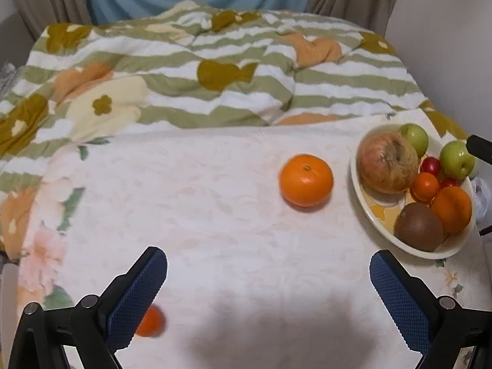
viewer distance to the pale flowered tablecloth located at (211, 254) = 239 millimetres
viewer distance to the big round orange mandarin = 245 millimetres
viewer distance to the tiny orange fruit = 174 millimetres
